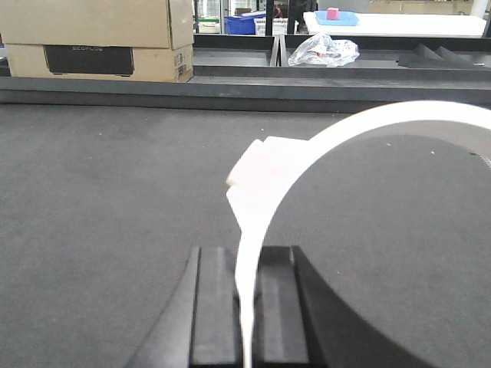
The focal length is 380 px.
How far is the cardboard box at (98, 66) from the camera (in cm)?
107.9
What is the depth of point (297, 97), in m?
1.028
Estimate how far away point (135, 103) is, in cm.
107.4
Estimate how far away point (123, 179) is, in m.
0.722
